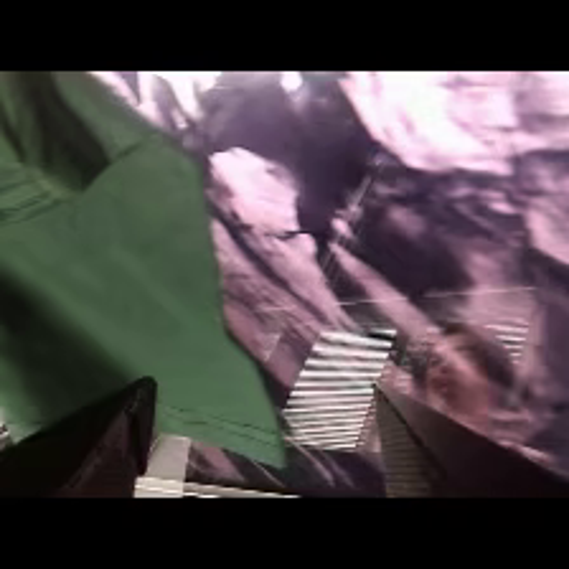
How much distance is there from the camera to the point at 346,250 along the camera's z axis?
19.6cm

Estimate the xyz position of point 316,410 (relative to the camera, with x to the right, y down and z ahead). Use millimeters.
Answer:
(31, 42, 262)

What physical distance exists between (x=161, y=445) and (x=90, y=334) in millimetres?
92

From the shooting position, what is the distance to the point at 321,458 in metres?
0.285

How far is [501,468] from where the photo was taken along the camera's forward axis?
0.112 meters

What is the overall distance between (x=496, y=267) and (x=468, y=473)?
0.285 ft

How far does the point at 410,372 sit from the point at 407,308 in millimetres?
32

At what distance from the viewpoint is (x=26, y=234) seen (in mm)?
260

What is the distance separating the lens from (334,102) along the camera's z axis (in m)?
0.164

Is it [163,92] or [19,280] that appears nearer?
[163,92]

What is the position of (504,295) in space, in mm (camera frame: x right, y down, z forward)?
(81, -6, 183)

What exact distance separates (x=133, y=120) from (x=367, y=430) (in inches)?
6.27

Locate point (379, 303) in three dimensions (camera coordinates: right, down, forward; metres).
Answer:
(0.047, -0.004, 0.206)

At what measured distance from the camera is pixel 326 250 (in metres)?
0.200

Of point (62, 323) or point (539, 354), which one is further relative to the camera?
point (62, 323)

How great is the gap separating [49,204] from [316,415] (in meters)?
0.147

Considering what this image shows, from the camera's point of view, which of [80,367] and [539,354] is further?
[80,367]

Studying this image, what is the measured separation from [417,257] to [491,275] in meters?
0.023

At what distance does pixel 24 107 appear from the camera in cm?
21.1

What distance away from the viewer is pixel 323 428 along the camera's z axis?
0.268 metres

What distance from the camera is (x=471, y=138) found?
15.5cm
